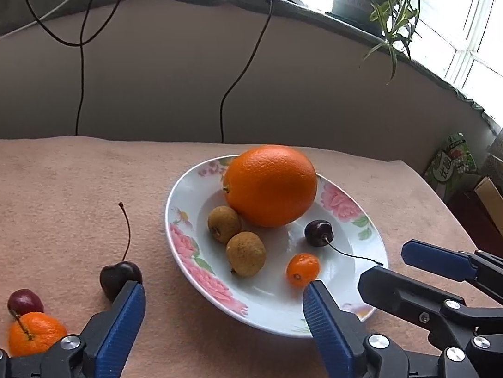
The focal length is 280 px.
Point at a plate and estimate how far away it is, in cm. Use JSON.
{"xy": [264, 301], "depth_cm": 18.0}
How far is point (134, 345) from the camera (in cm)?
14.8
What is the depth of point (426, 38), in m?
1.15
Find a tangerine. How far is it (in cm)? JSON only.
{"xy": [269, 184], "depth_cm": 20.0}
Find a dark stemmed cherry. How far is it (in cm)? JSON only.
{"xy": [113, 278], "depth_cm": 15.7}
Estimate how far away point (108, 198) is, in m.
0.23
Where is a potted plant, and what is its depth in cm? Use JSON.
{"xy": [385, 13], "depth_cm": 33.2}
